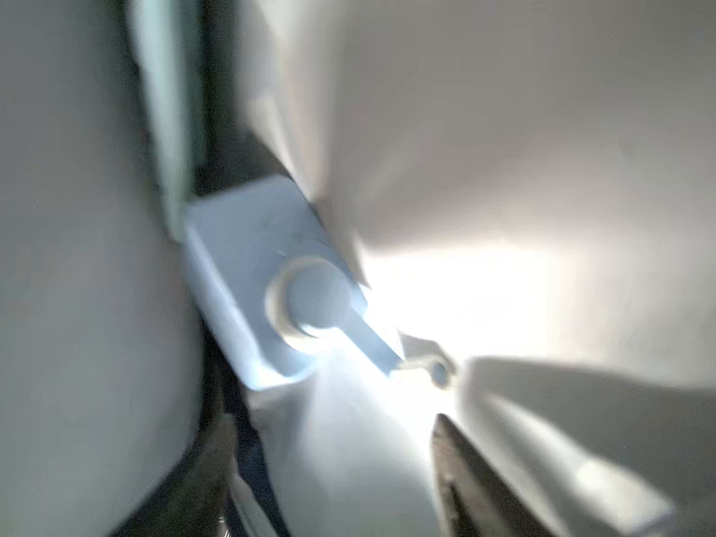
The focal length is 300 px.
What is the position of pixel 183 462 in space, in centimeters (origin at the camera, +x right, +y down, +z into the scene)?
(-4.3, 4.4, 7.1)

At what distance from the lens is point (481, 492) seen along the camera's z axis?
0.224 ft

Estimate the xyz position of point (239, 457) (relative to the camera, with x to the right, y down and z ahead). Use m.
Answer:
(-0.077, 0.113, 0.189)

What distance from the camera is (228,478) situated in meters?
0.091

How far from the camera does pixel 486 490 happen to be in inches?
2.68

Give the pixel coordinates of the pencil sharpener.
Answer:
[251, 261]

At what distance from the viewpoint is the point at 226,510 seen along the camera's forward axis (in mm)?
176

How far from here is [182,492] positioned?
6.3cm

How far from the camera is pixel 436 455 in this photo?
3.73 inches

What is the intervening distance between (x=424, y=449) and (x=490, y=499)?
0.171 ft

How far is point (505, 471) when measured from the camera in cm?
9.5

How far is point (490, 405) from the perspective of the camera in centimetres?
9.3
